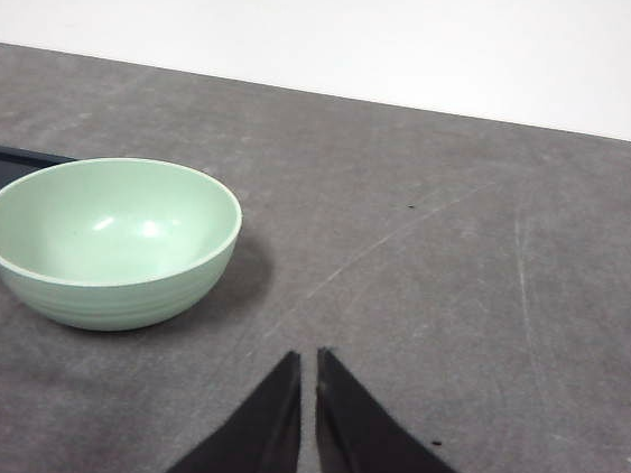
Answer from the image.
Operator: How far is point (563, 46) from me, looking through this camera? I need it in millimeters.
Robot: It's 649 mm away.
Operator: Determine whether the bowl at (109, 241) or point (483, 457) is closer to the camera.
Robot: Looks like point (483, 457).
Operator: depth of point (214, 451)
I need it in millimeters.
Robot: I'd say 78 mm.
